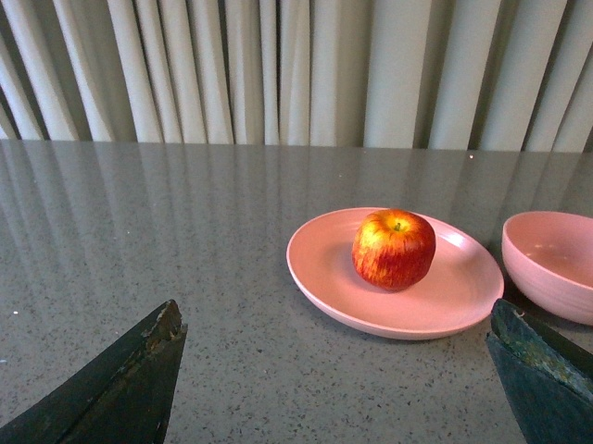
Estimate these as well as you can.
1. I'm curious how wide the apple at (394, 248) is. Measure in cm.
about 6.8 cm
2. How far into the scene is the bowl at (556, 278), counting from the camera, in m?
about 0.276 m
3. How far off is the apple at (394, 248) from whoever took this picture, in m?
about 0.302 m
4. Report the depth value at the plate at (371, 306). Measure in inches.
about 12.6 in
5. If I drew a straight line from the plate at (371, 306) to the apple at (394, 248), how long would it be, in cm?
about 5.6 cm
